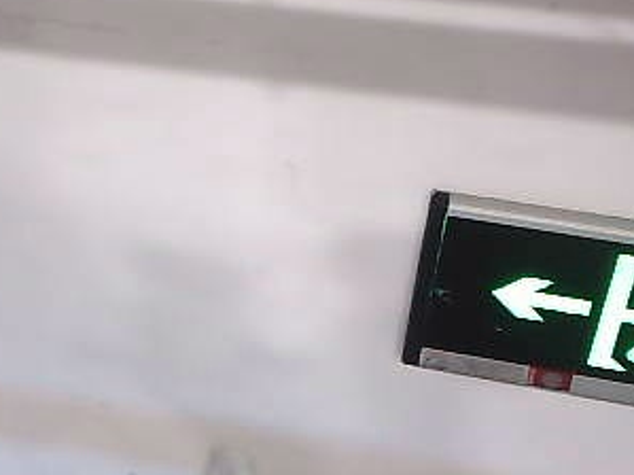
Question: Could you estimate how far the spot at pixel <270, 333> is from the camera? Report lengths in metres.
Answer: 0.46m

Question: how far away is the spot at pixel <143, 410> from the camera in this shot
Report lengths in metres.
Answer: 0.50m

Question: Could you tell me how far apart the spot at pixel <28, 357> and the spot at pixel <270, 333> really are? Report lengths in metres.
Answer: 0.13m

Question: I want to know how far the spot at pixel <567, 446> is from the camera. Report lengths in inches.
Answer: 19in

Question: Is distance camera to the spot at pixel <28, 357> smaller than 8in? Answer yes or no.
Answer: no

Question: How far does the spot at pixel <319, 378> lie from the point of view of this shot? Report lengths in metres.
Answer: 0.47m

